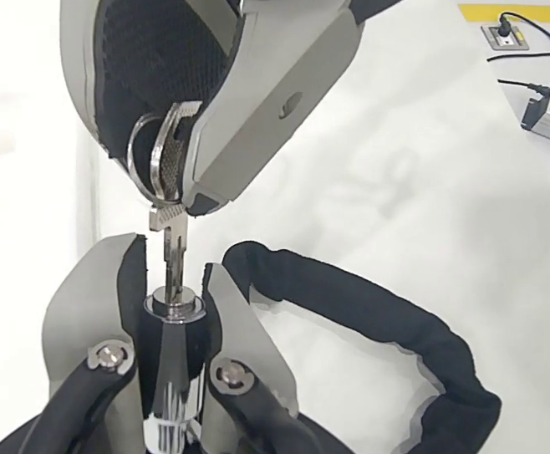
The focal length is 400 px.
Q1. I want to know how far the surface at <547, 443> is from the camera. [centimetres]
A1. 24.3 centimetres.

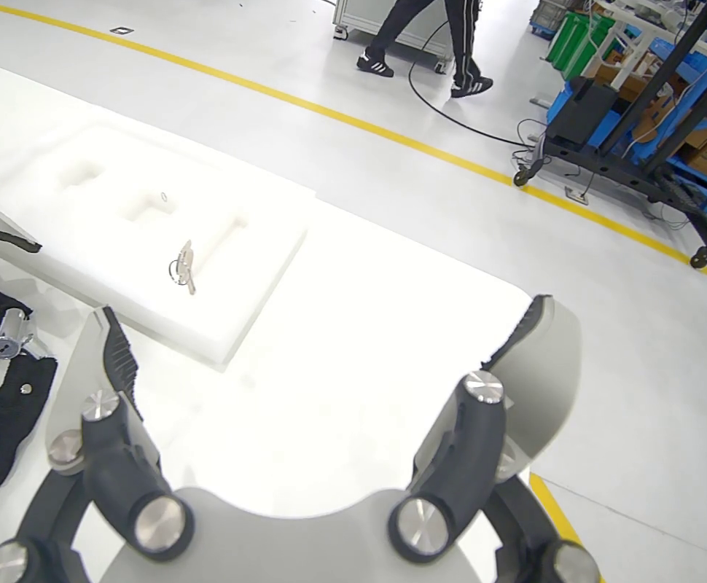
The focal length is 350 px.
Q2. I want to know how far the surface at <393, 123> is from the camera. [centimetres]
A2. 198.5 centimetres.

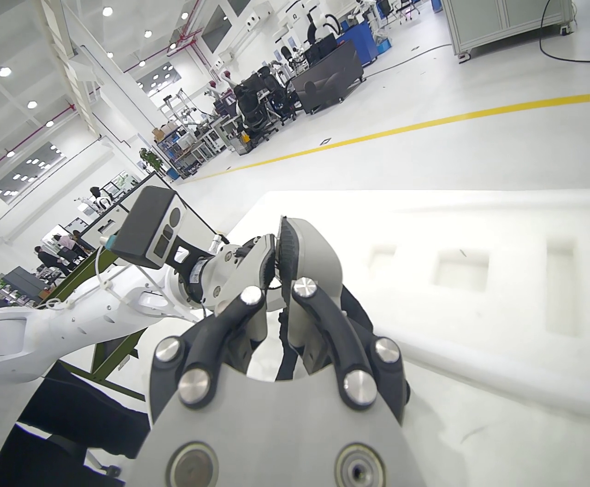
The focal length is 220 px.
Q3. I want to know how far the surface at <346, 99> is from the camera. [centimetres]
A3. 343.9 centimetres.

